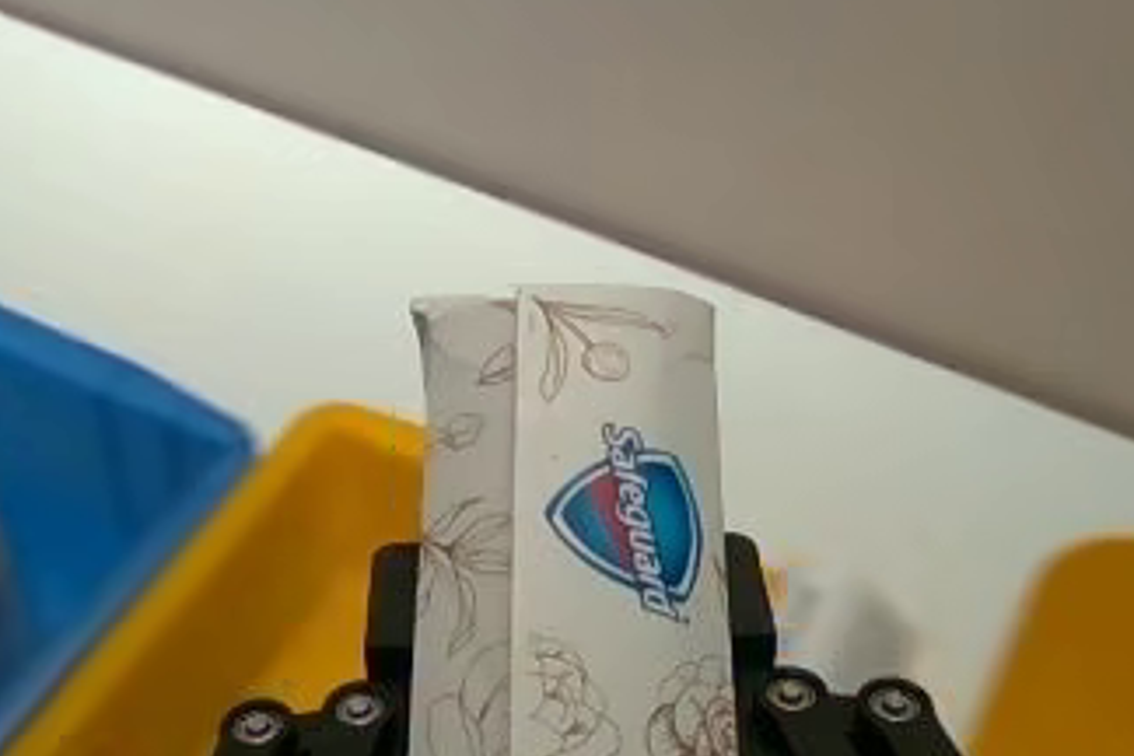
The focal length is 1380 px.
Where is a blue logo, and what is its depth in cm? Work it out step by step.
Location: (628, 516)
Endpoints: (579, 474), (698, 560)
Size in pixels = sqrt((698 - 579)**2 + (560 - 474)**2) = 147 px
Physical size ~ 1.6 cm
Distance from the camera = focal length * physical size / size in pixels = 1380 * 1.6 / 147 = 15.0 cm
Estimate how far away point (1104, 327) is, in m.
0.48
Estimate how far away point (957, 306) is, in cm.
50.3
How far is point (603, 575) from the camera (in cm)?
15.1
